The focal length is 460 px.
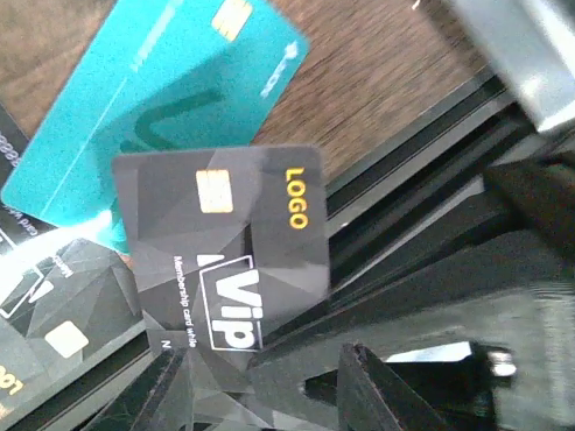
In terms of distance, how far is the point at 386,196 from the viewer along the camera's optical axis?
188 mm

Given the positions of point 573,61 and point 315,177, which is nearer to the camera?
point 573,61

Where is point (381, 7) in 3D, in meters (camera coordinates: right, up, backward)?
(0.031, 0.070, -0.153)

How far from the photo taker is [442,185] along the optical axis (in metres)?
0.200

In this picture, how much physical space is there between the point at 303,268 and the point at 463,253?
0.122 ft

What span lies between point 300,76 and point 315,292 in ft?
0.232

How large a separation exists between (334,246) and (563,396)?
0.107 metres

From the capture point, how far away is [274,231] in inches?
4.41

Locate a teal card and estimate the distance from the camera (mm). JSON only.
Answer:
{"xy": [154, 99], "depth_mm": 125}

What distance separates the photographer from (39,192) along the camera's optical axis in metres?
0.118

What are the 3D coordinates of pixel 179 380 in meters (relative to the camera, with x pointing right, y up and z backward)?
(-0.020, -0.031, -0.085)

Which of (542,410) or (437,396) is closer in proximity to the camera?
(542,410)

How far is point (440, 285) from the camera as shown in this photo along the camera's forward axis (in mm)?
99

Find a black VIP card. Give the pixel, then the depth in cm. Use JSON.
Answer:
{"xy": [224, 251], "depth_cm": 11.6}

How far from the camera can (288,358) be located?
0.117 metres

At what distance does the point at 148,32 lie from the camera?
11.8 cm

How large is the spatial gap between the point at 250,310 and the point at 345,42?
0.301 ft

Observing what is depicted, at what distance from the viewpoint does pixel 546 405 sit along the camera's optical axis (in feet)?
0.293

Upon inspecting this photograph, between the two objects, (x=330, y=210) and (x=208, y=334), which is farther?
(x=330, y=210)
